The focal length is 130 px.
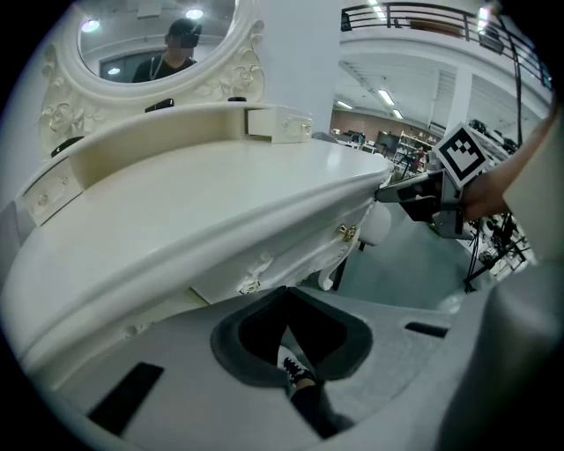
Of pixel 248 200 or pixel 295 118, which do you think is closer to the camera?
pixel 248 200

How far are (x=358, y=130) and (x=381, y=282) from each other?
5887 millimetres

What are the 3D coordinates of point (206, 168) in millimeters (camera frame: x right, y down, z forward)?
(-86, -60, 130)

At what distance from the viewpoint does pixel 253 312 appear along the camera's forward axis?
0.067m

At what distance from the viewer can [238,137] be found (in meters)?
0.304

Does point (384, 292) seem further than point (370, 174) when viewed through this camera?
Yes

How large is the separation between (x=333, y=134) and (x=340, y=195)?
19.780ft

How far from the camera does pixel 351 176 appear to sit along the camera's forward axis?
0.125 metres

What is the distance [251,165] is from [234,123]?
25.7 cm

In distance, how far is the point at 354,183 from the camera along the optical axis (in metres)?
0.126

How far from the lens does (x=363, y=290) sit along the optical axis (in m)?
0.767

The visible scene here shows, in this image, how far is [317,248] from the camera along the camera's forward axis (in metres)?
0.171

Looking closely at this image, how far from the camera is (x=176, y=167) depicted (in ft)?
0.442

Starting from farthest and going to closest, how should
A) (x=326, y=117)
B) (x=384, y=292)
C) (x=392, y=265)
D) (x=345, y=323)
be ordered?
1. (x=392, y=265)
2. (x=384, y=292)
3. (x=326, y=117)
4. (x=345, y=323)

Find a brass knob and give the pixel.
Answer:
(249,287)

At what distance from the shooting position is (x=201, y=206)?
0.069 m

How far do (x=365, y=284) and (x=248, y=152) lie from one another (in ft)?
3.388

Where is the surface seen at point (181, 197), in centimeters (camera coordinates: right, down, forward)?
(-6.8, -1.7, 7.6)
